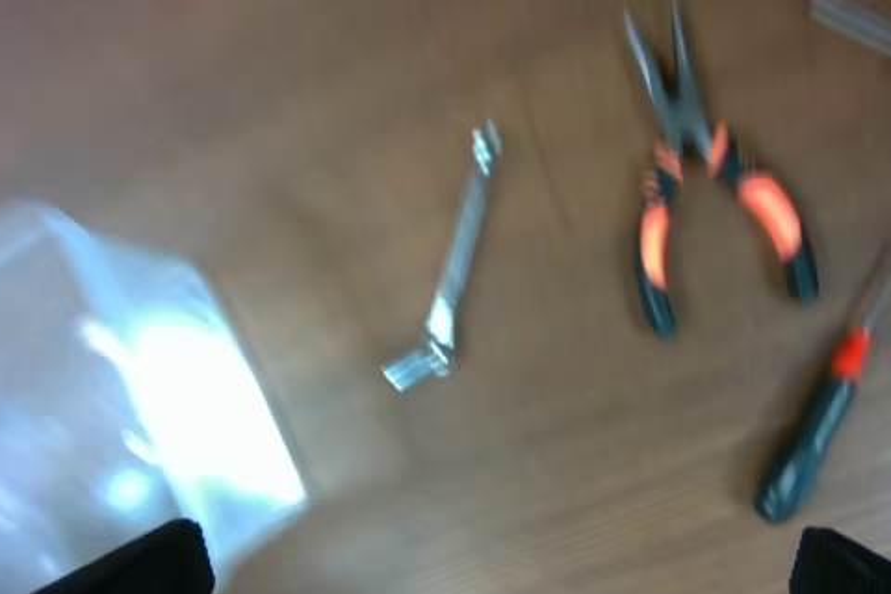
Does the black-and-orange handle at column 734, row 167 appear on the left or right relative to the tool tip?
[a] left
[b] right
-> [b]
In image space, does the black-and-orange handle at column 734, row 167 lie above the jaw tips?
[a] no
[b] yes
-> [b]
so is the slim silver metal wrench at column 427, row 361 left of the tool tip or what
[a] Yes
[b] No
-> [a]
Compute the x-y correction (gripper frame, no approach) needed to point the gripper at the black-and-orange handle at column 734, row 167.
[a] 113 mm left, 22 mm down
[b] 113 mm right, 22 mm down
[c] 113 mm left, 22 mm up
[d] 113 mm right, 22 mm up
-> [d]
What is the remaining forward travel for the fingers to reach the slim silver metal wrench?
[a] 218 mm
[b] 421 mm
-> [a]
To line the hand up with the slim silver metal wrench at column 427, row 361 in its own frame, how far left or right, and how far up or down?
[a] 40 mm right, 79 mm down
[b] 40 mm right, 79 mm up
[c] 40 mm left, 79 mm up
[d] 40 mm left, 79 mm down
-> [d]
